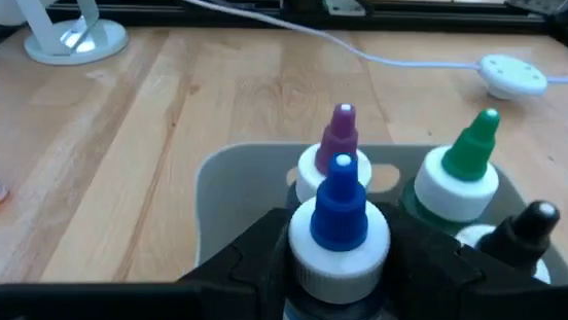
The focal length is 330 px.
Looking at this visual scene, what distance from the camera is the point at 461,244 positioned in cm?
7.1

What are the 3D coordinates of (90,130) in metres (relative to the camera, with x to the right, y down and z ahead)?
(-0.163, -0.025, 0.290)

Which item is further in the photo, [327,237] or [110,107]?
[110,107]

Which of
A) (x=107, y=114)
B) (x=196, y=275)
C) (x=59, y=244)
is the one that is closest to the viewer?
(x=196, y=275)

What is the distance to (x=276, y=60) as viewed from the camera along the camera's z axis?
38.6 cm

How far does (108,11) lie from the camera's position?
433 millimetres

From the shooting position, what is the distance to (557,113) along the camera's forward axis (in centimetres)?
31.8

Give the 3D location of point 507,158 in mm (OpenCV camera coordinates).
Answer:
(188, -1, 270)

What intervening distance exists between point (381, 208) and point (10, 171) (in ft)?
0.91

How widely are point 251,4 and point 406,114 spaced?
0.27m

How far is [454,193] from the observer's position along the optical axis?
113 mm

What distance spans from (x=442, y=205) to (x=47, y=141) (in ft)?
0.98

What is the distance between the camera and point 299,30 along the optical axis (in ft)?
1.44

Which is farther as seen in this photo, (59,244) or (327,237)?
(59,244)

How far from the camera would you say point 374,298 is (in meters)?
0.09

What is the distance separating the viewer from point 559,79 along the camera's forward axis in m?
0.33

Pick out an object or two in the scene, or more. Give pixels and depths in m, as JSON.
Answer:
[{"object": "blue-capped bottle", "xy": [339, 229], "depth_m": 0.084}]

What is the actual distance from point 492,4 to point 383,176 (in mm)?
428
